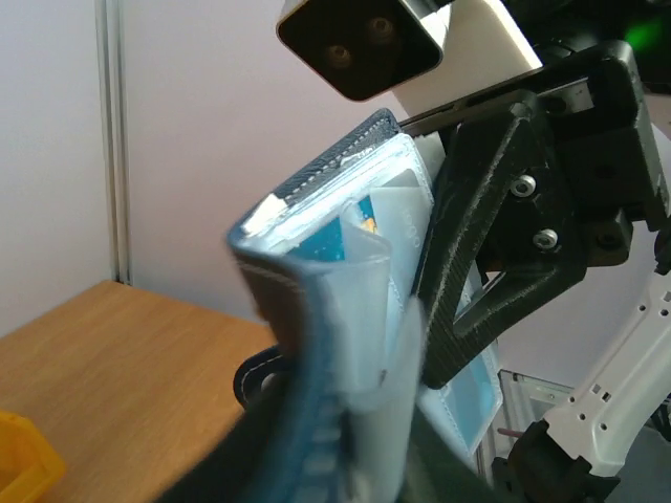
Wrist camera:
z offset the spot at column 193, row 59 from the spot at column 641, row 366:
0.303 m.
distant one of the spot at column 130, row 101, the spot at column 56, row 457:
The spot at column 130, row 101.
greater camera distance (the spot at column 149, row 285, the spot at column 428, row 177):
The spot at column 149, row 285.
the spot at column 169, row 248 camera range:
0.808 m.
